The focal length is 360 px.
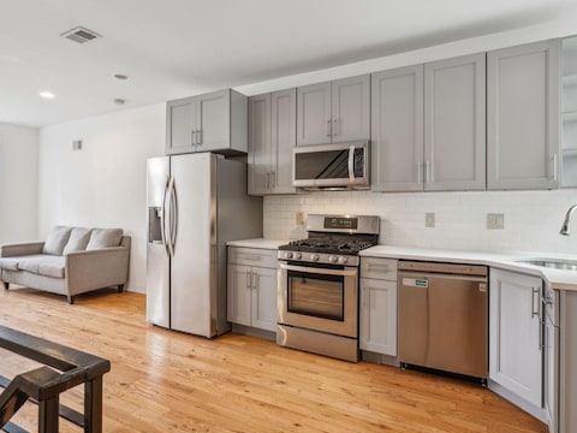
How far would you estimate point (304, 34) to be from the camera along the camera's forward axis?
3.01 m

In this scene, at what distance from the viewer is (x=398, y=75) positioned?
2.99 metres

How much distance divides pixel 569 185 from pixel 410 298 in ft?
4.73

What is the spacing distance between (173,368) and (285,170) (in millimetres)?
2010

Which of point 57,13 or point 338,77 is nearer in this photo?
point 57,13

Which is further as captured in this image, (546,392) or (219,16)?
(219,16)

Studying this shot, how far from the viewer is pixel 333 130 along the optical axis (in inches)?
131

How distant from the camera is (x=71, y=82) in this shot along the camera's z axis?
4.36 metres

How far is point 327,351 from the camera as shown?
307 centimetres

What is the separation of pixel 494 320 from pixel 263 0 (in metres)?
2.77

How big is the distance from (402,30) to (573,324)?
2.43 meters

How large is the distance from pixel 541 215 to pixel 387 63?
1921 mm

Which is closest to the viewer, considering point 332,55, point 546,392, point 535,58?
point 546,392

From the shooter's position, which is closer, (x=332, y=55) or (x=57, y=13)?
(x=57, y=13)

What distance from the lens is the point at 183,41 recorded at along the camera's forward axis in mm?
3216

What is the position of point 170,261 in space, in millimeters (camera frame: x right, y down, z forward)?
(-1225, 466, 3837)

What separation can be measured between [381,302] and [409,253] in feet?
1.48

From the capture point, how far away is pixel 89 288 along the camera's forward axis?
5.01 meters

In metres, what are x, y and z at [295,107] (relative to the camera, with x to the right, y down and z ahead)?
(0.07, -1.08, 3.53)

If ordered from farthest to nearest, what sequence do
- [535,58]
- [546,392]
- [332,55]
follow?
1. [332,55]
2. [535,58]
3. [546,392]

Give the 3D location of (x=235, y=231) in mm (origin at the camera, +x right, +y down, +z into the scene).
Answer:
(-549, 153, 3794)

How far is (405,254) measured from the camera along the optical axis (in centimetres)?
276

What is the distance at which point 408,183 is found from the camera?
117 inches
